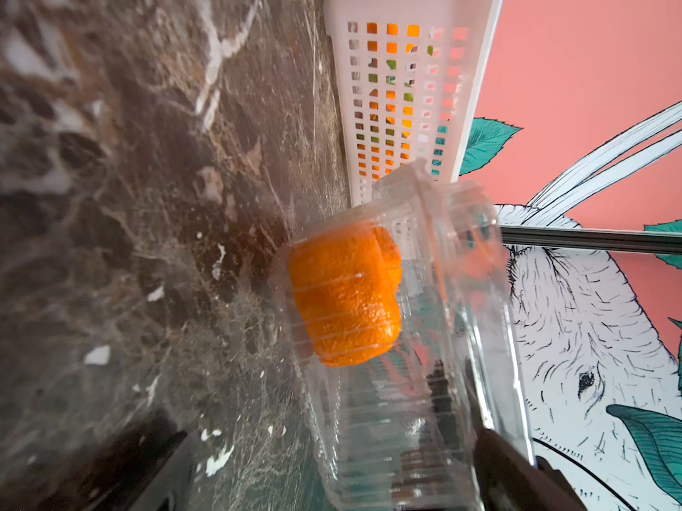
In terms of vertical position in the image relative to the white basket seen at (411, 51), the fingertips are further down.
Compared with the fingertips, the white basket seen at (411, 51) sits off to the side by 5.4cm to the right.
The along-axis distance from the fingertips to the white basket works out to 18.5cm.
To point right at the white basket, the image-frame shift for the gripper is up.
